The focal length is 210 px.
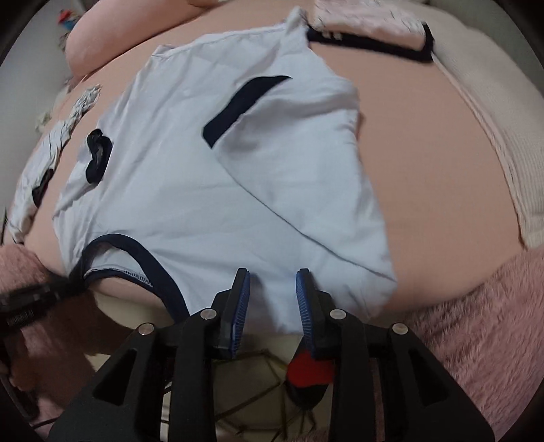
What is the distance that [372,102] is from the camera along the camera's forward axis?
0.181 metres

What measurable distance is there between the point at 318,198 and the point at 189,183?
3.82 inches

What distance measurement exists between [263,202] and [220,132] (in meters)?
0.064

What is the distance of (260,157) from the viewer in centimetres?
14.2

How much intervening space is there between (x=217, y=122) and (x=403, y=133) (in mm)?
175

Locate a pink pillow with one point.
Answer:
(112, 37)

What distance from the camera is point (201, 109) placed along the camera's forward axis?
18.7cm

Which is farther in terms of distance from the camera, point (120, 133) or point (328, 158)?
point (120, 133)

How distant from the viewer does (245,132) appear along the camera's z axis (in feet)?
0.458

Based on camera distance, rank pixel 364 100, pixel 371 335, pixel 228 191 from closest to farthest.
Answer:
1. pixel 371 335
2. pixel 228 191
3. pixel 364 100

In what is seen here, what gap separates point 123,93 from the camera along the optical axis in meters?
0.287

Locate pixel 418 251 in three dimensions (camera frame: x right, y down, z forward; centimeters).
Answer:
(10.7, 2.2, 12.3)

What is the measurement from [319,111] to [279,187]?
0.243ft

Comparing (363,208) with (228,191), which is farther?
(228,191)

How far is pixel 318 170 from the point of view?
132 mm

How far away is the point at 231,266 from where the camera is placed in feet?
0.398

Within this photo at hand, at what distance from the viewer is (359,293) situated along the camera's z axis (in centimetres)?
10.5

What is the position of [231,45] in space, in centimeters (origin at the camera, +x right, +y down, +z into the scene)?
(-7.3, -32.9, 28.1)
